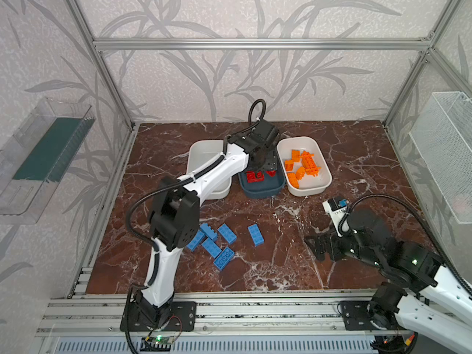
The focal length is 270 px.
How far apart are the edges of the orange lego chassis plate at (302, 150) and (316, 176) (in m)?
0.111
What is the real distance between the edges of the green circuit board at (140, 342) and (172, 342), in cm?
8.2
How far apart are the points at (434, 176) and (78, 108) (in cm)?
113.5
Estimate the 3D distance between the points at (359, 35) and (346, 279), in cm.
81.6
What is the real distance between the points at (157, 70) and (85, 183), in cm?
49.5
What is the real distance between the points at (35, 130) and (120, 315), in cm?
55.6
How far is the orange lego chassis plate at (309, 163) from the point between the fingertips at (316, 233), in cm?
33.7
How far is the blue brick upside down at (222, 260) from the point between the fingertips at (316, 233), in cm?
30.0
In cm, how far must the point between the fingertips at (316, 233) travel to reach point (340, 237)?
10.4
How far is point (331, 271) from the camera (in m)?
0.829
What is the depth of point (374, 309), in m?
0.665
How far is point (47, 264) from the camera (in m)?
0.771
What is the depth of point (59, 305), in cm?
78.4
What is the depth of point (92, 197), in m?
0.996
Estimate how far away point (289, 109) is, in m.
1.224
